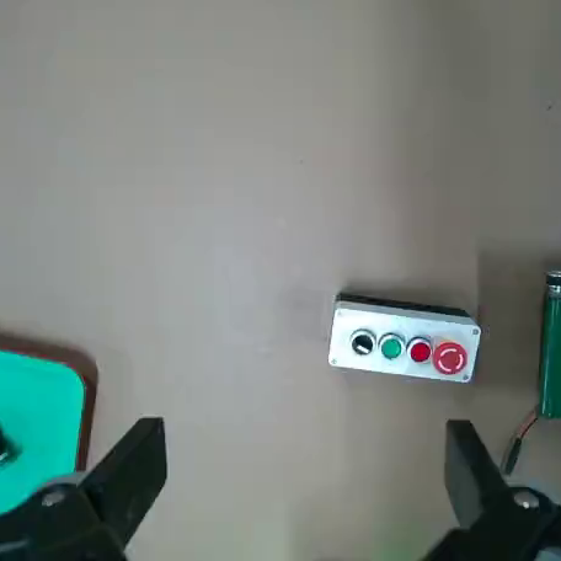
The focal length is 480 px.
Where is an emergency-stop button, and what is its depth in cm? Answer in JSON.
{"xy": [448, 354], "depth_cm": 53.8}
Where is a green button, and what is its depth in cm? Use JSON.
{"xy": [390, 346], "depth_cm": 54.6}
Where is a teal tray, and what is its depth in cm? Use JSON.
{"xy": [35, 395], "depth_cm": 63.4}
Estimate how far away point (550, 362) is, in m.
0.566
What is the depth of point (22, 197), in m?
0.588
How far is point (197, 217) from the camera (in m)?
0.592
